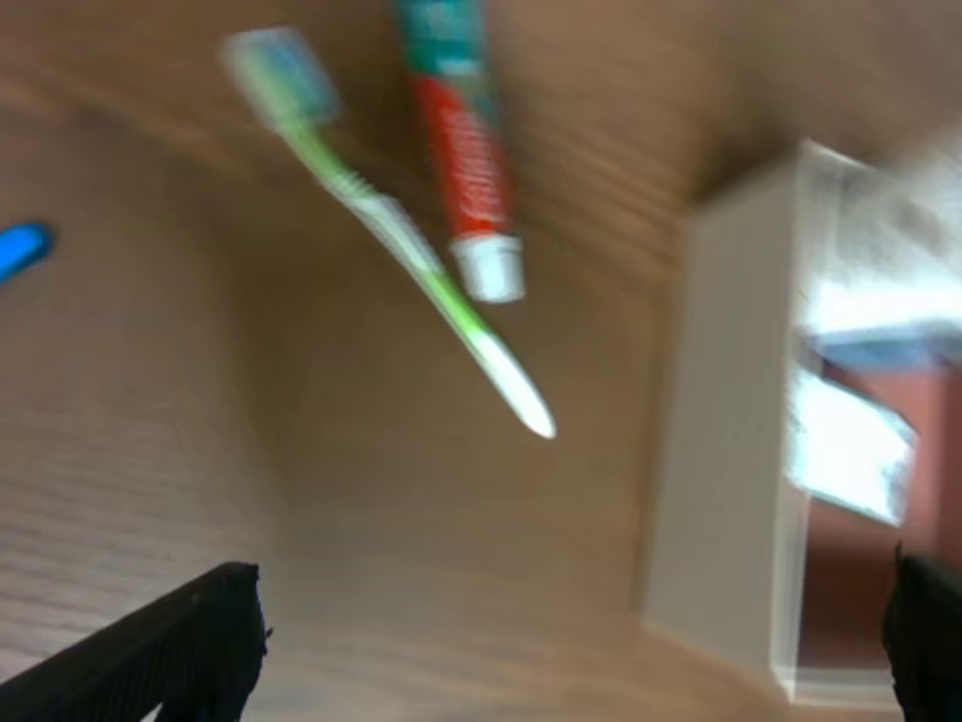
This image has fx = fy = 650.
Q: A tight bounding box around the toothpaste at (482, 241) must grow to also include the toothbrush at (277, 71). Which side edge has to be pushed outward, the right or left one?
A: left
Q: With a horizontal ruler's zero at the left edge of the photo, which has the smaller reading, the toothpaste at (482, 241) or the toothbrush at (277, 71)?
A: the toothbrush
